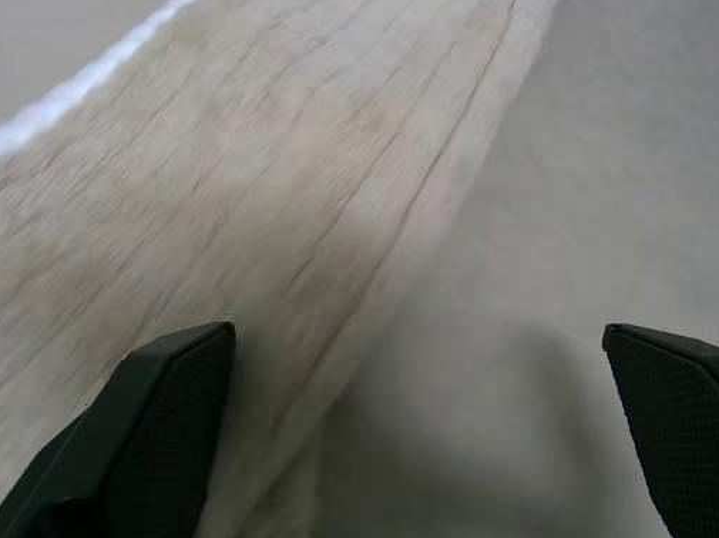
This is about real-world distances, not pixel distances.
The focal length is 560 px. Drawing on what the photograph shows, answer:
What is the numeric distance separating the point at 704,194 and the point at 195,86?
14.4 centimetres

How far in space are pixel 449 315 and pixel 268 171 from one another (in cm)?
5.0

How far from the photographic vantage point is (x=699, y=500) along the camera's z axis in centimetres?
7.4

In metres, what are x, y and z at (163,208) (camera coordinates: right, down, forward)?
(-0.039, -0.012, 0.111)

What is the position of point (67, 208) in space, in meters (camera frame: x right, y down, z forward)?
(-0.056, -0.012, 0.107)

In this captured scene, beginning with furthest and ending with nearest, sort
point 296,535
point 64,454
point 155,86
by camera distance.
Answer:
point 155,86
point 296,535
point 64,454

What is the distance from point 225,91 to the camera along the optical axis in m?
0.13

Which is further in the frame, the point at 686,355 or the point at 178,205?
the point at 178,205

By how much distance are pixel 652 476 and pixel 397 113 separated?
0.10 m

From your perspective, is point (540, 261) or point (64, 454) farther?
point (540, 261)

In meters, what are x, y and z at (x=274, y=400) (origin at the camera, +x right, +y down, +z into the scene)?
(-0.015, 0.023, 0.097)

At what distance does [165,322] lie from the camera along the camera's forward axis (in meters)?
0.10

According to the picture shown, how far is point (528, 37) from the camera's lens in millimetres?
183

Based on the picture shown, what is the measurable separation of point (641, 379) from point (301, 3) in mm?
136

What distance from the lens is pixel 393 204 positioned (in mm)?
124

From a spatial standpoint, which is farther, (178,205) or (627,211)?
(627,211)

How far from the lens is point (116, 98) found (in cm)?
12.6

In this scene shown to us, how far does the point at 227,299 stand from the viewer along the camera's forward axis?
10.4 cm

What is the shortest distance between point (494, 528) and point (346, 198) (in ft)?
0.23

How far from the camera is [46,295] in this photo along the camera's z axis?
3.82 inches

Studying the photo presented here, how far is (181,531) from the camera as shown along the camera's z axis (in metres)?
0.07

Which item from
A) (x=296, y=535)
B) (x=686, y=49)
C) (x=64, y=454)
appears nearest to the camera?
(x=64, y=454)

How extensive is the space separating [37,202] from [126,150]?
21 mm
